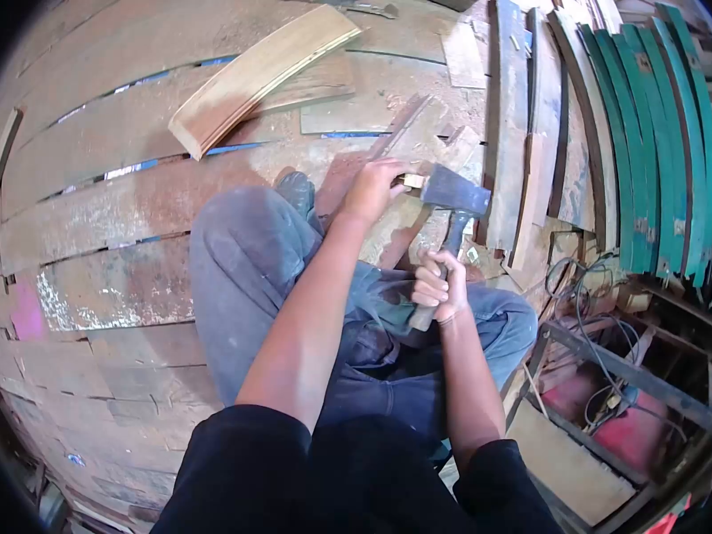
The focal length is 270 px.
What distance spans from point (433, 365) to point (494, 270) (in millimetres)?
314

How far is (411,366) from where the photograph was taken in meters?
0.492

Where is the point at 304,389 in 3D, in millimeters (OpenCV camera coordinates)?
(-45, 104, 213)

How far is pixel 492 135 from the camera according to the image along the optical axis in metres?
0.519

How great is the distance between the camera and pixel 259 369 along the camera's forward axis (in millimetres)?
206

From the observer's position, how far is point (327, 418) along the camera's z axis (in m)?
0.311

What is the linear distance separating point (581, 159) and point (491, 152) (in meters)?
0.319

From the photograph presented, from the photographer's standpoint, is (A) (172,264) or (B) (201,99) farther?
(A) (172,264)

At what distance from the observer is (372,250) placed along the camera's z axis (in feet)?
1.568

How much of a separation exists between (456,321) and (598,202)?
0.632 m

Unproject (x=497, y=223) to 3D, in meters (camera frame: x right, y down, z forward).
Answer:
(0.312, -0.097, 0.542)

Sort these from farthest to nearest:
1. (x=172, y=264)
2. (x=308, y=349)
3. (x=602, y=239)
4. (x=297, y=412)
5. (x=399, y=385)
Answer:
1. (x=602, y=239)
2. (x=172, y=264)
3. (x=399, y=385)
4. (x=308, y=349)
5. (x=297, y=412)

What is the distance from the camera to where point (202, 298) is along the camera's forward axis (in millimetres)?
264

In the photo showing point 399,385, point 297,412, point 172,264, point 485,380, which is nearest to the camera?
point 297,412

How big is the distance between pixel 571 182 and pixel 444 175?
0.462m

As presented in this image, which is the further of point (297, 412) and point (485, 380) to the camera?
point (485, 380)

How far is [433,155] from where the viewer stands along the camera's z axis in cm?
45.3

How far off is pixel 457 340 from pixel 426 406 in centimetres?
12.2

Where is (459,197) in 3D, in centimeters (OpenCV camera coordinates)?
(16.7, -11.2, 40.9)

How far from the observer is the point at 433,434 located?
372 mm

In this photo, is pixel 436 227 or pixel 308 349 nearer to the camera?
pixel 308 349

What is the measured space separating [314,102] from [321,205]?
0.651 feet

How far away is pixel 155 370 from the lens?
48.1cm
